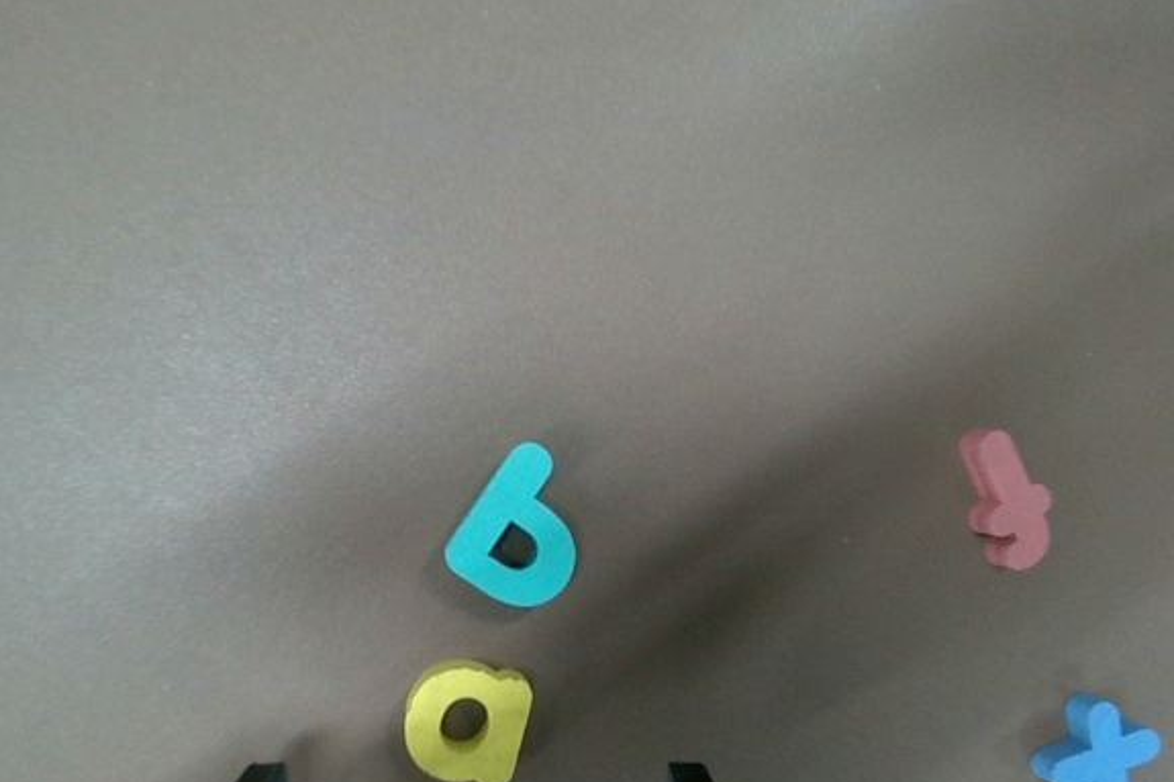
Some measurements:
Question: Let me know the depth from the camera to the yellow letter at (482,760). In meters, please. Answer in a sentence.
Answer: The estimated depth of the yellow letter at (482,760) from the camera is 0.168 m.

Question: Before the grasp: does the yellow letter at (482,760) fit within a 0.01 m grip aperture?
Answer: No.

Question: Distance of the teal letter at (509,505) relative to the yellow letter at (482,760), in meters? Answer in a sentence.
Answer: The teal letter at (509,505) lies at a distance from the yellow letter at (482,760) of about 0.054 m.

